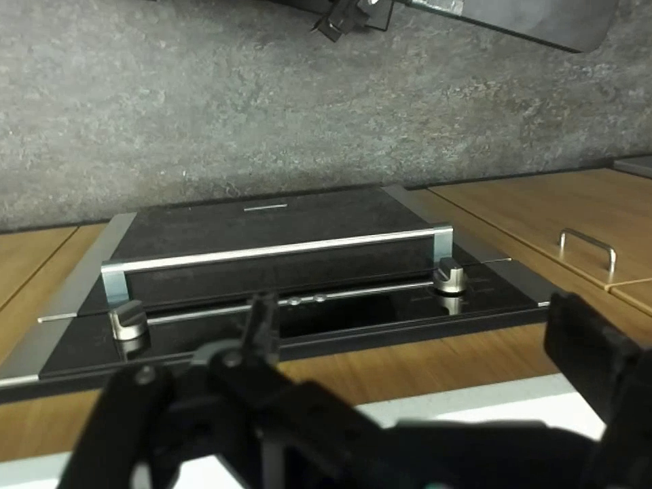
(1) Along the viewing direction, how far away is the surface at [244, 291]? Give it in metres. Format: JSON
Solution: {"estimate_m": 0.655}
(2) Which of the surface at [146, 71] or the surface at [317, 221] is the shorter distance from the camera? Format: JSON
Solution: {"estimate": "surface at [317, 221]"}
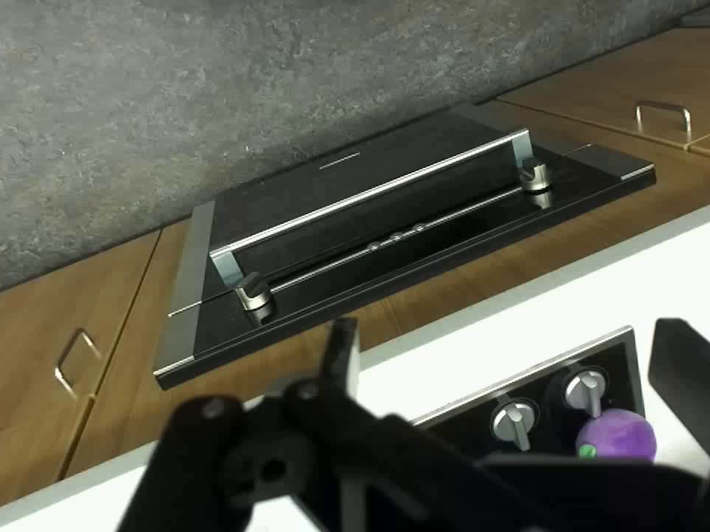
(3) Along the viewing direction, how far away is the surface at [100, 239]? Give it in metres. Format: JSON
Solution: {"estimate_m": 1.282}
(4) Which of the surface at [518, 341] or the surface at [509, 495] is the shorter distance from the camera? Format: JSON
Solution: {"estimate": "surface at [509, 495]"}
